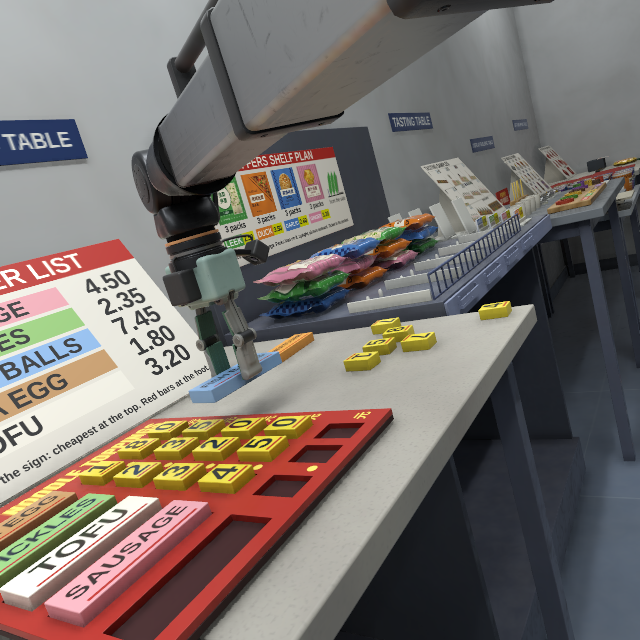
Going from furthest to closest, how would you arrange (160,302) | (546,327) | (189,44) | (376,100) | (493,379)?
(376,100)
(546,327)
(160,302)
(493,379)
(189,44)

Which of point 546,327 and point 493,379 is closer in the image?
point 493,379

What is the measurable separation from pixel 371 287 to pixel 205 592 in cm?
97.0

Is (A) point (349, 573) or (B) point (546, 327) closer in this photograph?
(A) point (349, 573)

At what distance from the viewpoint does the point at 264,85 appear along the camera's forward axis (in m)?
0.317

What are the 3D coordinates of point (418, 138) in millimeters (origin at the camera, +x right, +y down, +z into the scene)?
(409, -753, 2327)

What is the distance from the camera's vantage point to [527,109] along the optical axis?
4137 mm

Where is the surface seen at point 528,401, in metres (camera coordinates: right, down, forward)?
(0.698, 0.273, 1.878)

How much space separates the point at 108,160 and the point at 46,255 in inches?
9.30

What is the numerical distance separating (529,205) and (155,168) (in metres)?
1.686

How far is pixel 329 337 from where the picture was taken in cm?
98.9

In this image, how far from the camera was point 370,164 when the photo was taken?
187.2 cm

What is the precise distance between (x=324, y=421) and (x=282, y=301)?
62.2 cm

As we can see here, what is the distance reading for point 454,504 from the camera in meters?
1.034

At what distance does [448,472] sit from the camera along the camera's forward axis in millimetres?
1019

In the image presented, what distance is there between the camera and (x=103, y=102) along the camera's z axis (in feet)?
3.481

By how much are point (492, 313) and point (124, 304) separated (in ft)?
1.858

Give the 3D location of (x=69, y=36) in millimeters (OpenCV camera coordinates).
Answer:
(-455, -515, 1019)

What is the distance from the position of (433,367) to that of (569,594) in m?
1.045

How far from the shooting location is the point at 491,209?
2.143 metres

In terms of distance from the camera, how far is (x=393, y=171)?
2085 mm

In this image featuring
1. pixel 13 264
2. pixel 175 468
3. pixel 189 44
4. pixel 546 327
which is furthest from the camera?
pixel 546 327

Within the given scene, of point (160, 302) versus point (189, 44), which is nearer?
point (189, 44)
